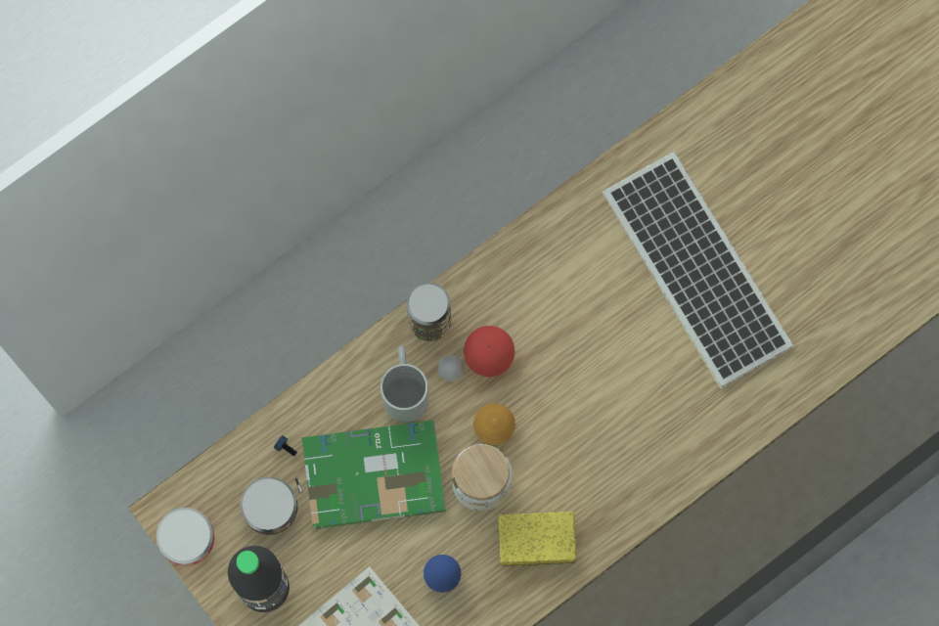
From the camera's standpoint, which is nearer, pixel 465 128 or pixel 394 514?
pixel 394 514

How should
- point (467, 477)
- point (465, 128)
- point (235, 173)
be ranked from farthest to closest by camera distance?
point (465, 128), point (235, 173), point (467, 477)

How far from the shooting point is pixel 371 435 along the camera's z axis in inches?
156.07

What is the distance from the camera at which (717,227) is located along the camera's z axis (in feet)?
13.266

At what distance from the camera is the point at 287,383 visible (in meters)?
4.723

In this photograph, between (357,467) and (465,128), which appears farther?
(465,128)

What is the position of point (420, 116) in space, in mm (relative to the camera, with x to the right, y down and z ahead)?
(-87, -345, 4606)

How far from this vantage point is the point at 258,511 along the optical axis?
392.6 cm

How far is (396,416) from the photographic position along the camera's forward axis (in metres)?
3.953

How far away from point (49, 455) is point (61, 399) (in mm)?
139

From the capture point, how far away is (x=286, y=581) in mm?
3866

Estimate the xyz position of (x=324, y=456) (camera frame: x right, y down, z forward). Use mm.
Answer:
(-220, 217, 3957)

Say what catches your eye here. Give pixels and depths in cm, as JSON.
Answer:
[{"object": "book", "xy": [374, 474], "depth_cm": 395.1}, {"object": "bottle", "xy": [258, 578], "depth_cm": 370.7}]

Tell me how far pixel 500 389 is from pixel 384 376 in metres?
0.201

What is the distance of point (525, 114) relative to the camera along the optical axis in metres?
4.834

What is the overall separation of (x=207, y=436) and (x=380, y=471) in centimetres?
82.2

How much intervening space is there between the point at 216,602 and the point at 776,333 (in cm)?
94.3

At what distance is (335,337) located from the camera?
15.556ft
